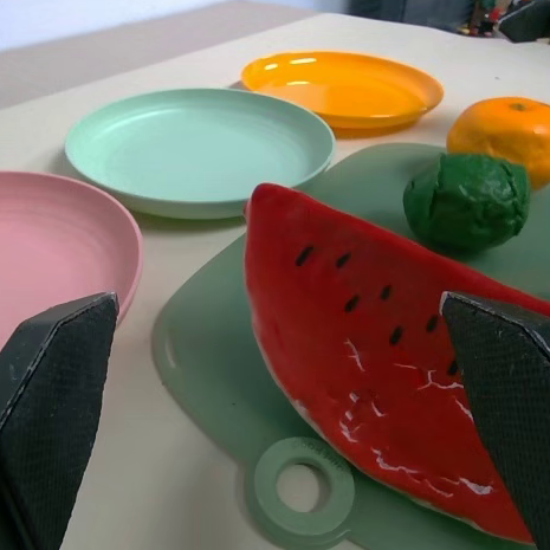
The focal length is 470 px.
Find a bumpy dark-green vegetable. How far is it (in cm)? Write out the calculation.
Position in the image: (467, 204)
Opposite edges: (463, 249), (469, 154)
Apparent size = √((469 − 463)² + (249 − 154)²) = 95 px
True size ≈ 5.1 cm
Distance from the camera = focal length × true size ÷ apparent size = 470 × 5.1 ÷ 95 = 25.2 cm
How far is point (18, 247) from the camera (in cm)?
25.9
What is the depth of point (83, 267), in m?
0.244
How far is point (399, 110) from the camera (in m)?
0.437
